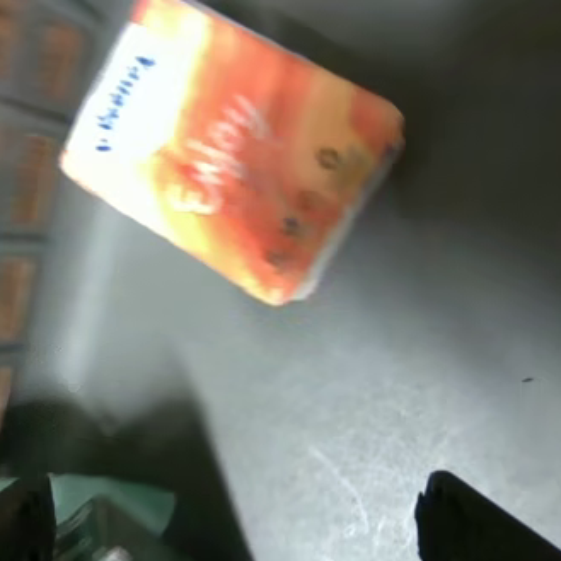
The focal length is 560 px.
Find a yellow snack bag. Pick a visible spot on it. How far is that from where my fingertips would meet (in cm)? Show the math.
Where the fingertips would meet: at (226, 504), depth ≈ 9.5 cm
Yellow snack bag: at (234, 145), depth ≈ 13.2 cm
Forward = object depth − fingertip depth = 13.2 − 9.5 = 3.7 cm
Right of the fingertips ≈ 0.1 cm
Down from the fingertips ≈ -7.2 cm
Distance = √(forward² + right² + down²) = √(3.7² + 0.1² + (-7.2)²) = 8.1 cm
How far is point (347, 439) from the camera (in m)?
0.162
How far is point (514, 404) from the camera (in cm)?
14.5
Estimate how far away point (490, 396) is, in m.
0.147
